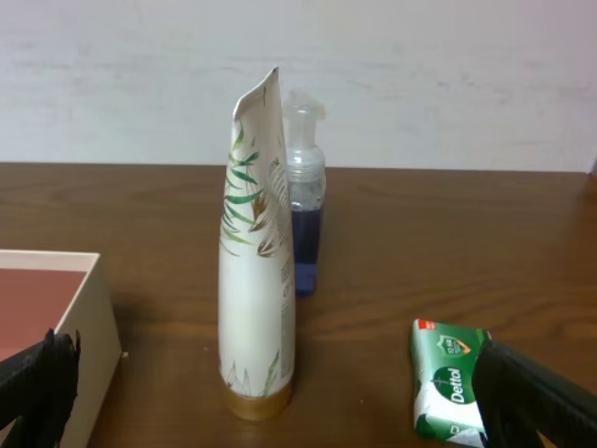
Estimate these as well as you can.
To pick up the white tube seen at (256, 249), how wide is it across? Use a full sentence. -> Width-wise, the white tube seen at (256, 249) comes in at 3.8 centimetres.
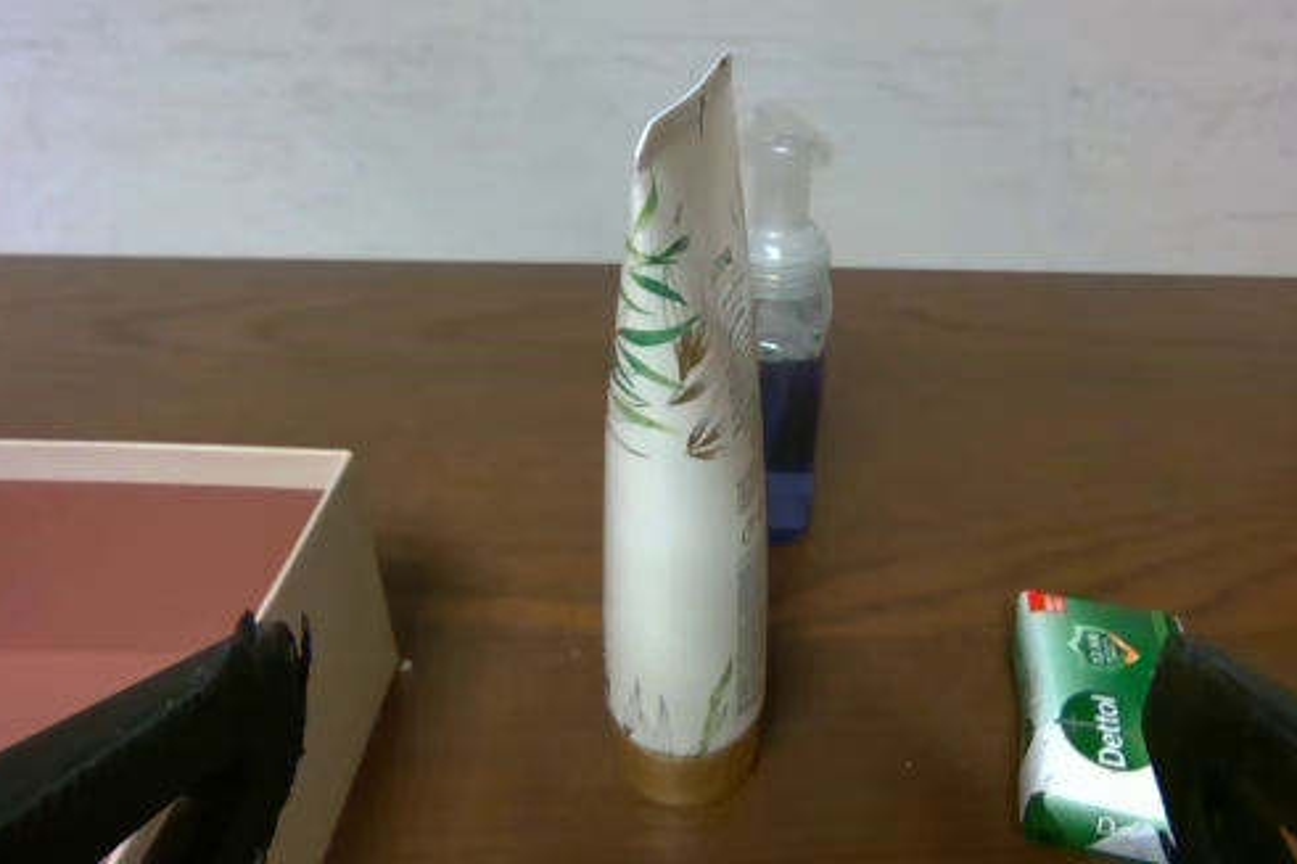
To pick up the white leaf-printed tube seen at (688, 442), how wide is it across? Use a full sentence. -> Width-wise, the white leaf-printed tube seen at (688, 442) comes in at 3.8 centimetres.
